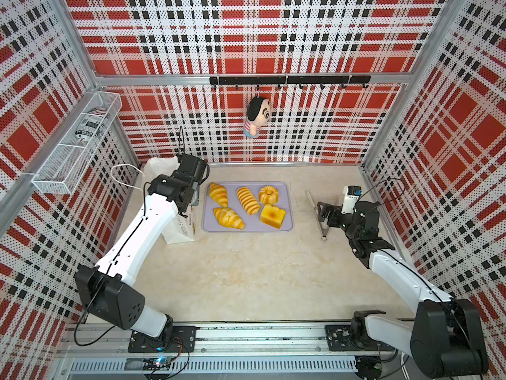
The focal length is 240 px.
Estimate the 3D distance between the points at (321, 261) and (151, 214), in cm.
67.8
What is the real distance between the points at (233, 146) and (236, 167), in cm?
10.8
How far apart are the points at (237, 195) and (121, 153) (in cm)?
59.2
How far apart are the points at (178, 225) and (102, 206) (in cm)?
36.1
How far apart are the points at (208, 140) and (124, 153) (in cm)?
40.8
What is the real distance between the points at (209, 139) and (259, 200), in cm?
38.8
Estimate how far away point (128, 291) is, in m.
0.42
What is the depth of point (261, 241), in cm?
97.0
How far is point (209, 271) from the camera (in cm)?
89.7
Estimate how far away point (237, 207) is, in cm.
105.8
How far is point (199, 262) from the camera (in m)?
0.92
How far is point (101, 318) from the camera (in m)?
0.44
